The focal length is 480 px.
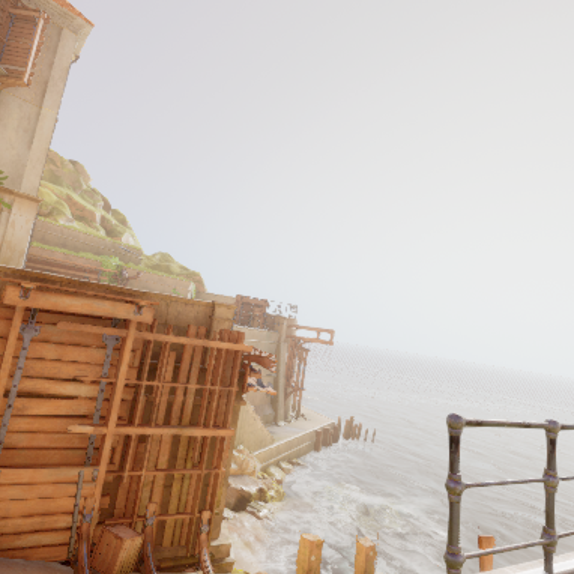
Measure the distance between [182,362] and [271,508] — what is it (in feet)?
44.4

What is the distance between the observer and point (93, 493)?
374 inches

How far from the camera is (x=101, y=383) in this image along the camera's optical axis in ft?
32.0

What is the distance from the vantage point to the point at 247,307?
1306 inches

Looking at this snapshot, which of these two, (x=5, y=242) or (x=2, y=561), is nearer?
(x=2, y=561)

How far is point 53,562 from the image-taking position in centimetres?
917

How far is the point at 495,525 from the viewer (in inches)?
1074

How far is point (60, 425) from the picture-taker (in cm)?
941

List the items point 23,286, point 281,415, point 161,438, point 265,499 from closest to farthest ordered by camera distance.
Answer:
point 23,286, point 161,438, point 265,499, point 281,415

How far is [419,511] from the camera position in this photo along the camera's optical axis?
2760cm

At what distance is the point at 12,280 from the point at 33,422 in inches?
107

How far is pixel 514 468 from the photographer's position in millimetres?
42873

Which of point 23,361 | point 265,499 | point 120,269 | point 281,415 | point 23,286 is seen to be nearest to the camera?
point 23,286

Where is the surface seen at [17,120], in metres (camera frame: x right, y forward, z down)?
(-11.23, 19.51, -6.99)

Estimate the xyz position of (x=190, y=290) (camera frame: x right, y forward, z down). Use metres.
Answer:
(-6.73, 33.65, 0.07)

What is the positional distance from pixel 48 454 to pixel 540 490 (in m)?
37.2

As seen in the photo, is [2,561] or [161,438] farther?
[161,438]

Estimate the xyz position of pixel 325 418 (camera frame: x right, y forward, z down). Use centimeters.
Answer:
(296, 3821, 987)

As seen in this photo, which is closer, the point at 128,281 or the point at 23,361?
the point at 23,361

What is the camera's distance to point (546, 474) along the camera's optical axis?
135 inches

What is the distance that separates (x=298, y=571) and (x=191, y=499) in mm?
3433

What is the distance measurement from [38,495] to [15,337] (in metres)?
2.83

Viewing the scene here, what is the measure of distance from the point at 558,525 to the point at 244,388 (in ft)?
87.2
